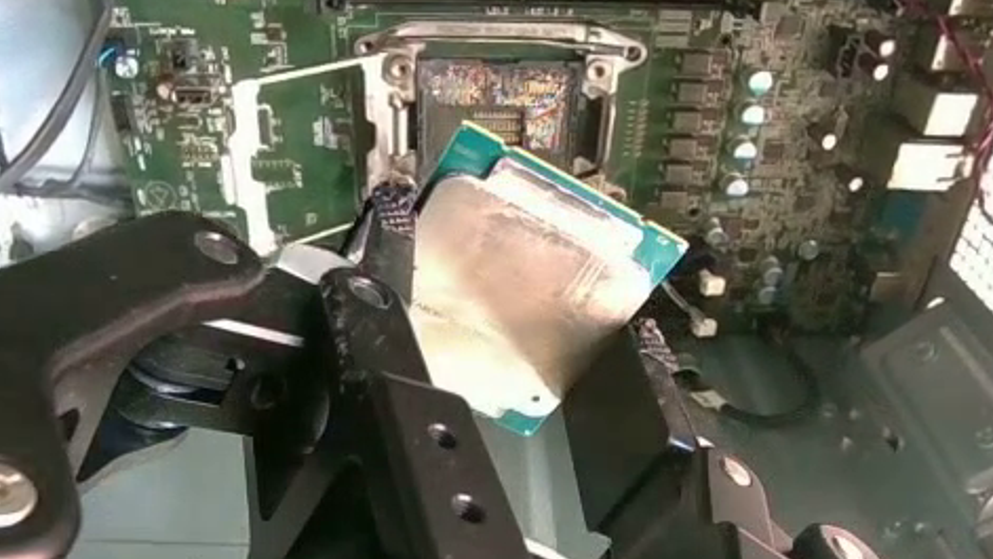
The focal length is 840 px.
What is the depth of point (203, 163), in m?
0.322
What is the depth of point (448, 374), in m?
0.157
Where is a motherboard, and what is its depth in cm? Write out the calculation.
Pixel: (692, 26)
Endpoints: (114, 89), (970, 89)
Apparent size = 970 - 114 = 856 px
Actual size ≈ 29.8 cm
Distance = focal length * actual size / apparent size = 840 * 29.8 / 856 = 29.2 cm
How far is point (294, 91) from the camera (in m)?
0.306
